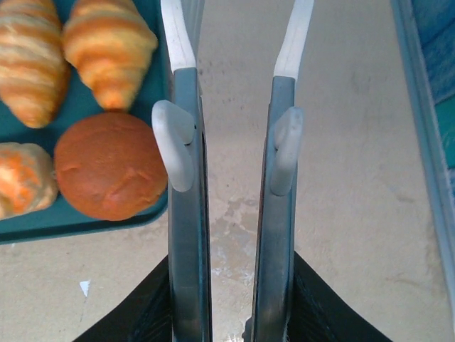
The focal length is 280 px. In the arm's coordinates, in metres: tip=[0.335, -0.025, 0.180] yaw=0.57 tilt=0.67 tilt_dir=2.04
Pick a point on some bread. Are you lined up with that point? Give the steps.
Bread: at (111, 174)
Spot straight below the gripper: (218, 237)
Gap right in the image ~ -0.084 m
Gap up in the image ~ 0.051 m
Image right, in the arm's axes = (cos(yaw), sin(yaw)) = (cos(0.57), sin(0.57)) = (0.842, 0.540)
Image up, in the arm's axes = (-sin(yaw), cos(yaw)) = (-0.540, 0.842)
Move = gap right * image right + gap up * image up = -0.084 * (0.842, 0.540) + 0.051 * (-0.540, 0.842) = (-0.098, -0.002) m
Goal = tip + move = (0.335, -0.025) + (-0.098, -0.002) = (0.237, -0.027) m
Length of the move = sqrt((-0.098)**2 + (-0.002)**2) = 0.098 m
Lined up (within 0.02 m)? 0.098 >= 0.02, so no
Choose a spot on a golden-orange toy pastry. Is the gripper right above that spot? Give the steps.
Golden-orange toy pastry: at (109, 43)
Spot straight below the gripper: (218, 237)
Gap right in the image ~ -0.094 m
Gap up in the image ~ 0.163 m
Image right, in the arm's axes = (cos(yaw), sin(yaw)) = (cos(0.57), sin(0.57)) = (0.842, 0.540)
Image up, in the arm's axes = (-sin(yaw), cos(yaw)) = (-0.540, 0.842)
Move = gap right * image right + gap up * image up = -0.094 * (0.842, 0.540) + 0.163 * (-0.540, 0.842) = (-0.167, 0.086) m
Goal = tip + move = (0.335, -0.025) + (-0.167, 0.086) = (0.168, 0.061) m
Length of the move = sqrt((-0.167)**2 + 0.086**2) = 0.188 m
Lined up (within 0.02 m)? 0.188 >= 0.02, so no
